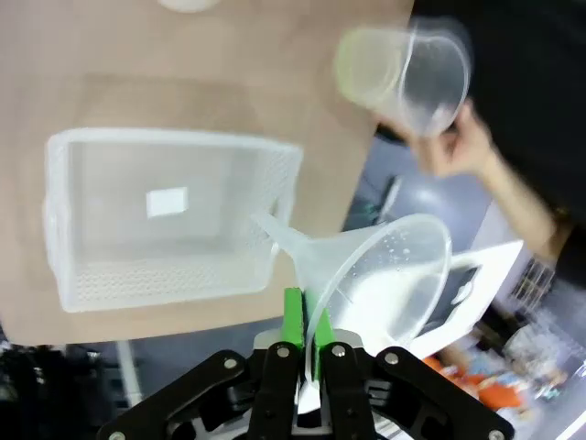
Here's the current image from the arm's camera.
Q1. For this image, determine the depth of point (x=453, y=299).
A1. Depth: 111.8 cm.

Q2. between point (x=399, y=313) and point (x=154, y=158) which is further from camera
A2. Looks like point (x=154, y=158).

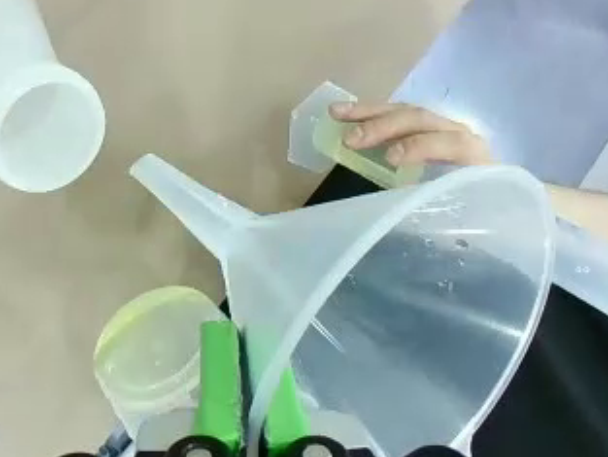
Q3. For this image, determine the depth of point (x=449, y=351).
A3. Depth: 17.9 cm.

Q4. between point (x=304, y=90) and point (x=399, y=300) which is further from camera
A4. Looks like point (x=304, y=90).

